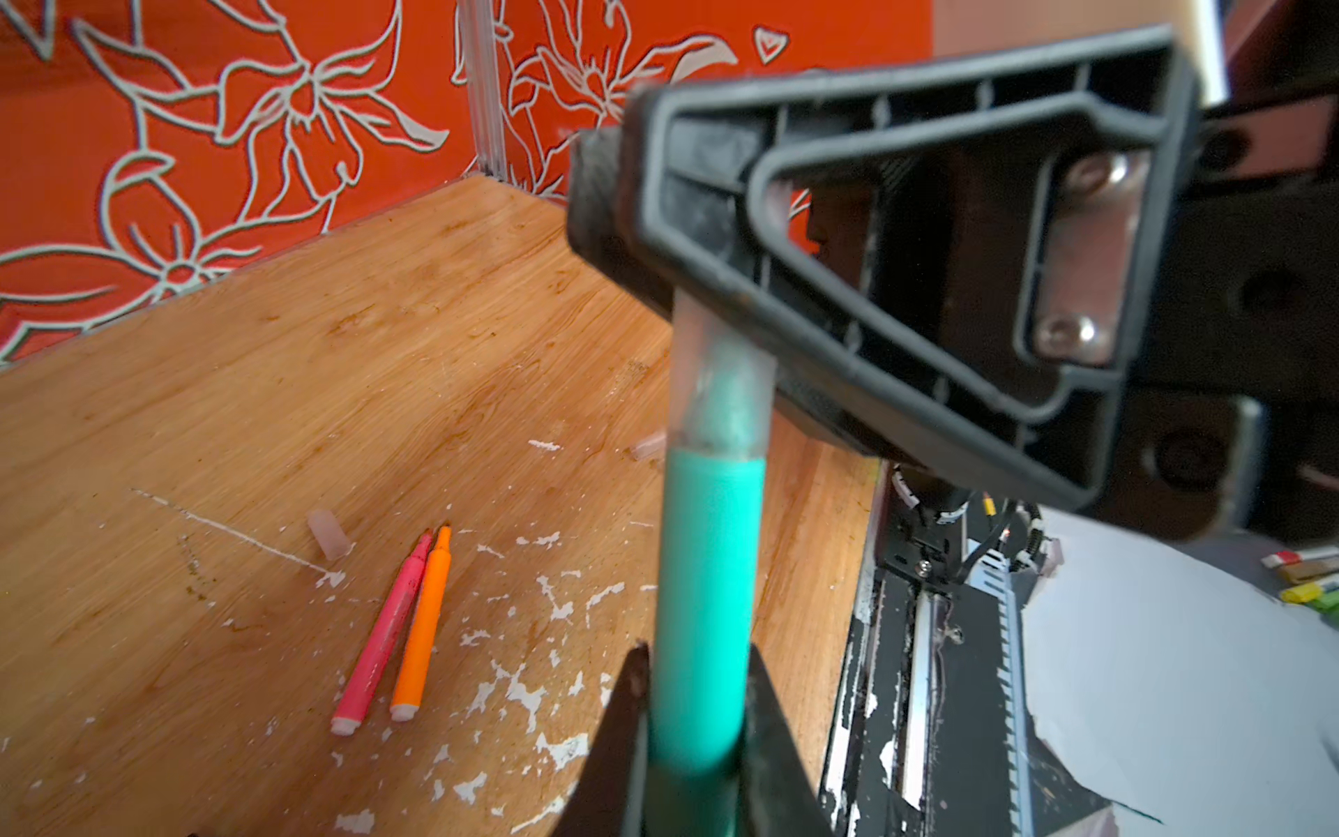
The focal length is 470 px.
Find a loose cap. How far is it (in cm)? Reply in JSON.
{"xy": [330, 534], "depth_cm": 34.0}
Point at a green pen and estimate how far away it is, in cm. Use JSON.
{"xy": [706, 616], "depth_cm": 7.0}
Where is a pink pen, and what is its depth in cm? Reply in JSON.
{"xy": [384, 637], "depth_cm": 30.0}
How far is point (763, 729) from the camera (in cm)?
7.3
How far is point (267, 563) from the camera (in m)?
0.33
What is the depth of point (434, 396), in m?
0.45
